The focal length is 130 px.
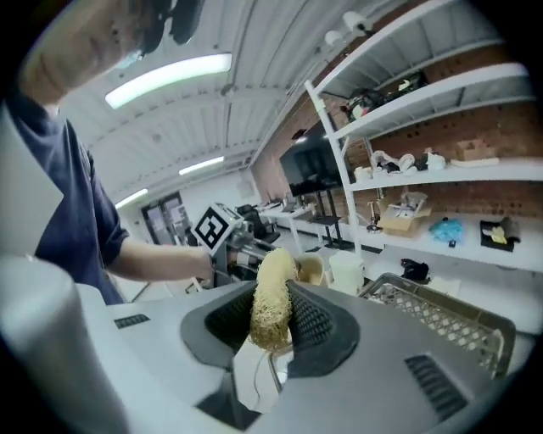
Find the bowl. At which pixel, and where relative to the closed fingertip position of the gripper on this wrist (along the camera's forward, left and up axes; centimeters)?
(310,269), offset (8.3, -6.4, -3.4)

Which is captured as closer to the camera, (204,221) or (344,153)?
(204,221)

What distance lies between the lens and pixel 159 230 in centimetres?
339.8

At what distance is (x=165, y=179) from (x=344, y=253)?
4.183 metres

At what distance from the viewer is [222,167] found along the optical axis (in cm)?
371.4

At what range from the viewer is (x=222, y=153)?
9.362 ft

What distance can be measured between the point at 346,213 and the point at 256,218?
60.33 inches

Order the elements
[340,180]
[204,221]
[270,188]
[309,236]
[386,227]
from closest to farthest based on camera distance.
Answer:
[204,221] < [386,227] < [340,180] < [309,236] < [270,188]

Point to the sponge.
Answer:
(272, 292)

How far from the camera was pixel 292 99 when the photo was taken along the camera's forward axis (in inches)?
57.15

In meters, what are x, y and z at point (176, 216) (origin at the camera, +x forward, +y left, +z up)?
(3.598, 3.159, -0.048)

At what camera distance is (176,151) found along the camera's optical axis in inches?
83.10

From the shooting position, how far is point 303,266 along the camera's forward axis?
0.199 m

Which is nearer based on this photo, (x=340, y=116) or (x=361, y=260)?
(x=361, y=260)

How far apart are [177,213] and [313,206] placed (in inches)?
160.74

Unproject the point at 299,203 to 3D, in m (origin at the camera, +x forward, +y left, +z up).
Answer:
(2.145, -0.438, 0.206)

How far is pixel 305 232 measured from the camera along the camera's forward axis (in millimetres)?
2710

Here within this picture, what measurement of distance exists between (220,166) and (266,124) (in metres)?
1.900

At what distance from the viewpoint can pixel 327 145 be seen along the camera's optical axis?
1027 mm
